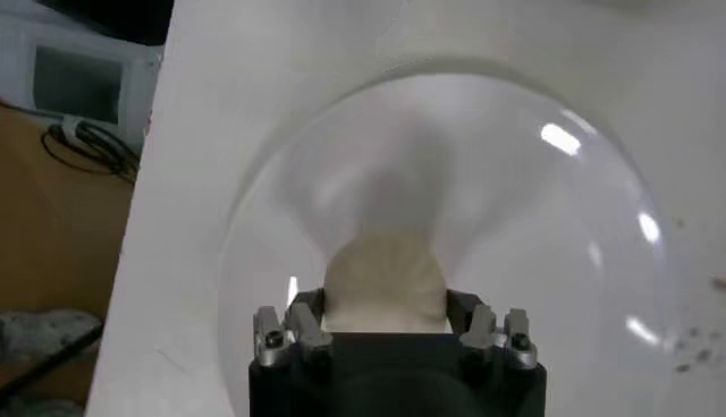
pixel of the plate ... x=590, y=204
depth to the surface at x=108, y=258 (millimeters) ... 968
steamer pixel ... not in the image
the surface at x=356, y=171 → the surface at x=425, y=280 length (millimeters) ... 89
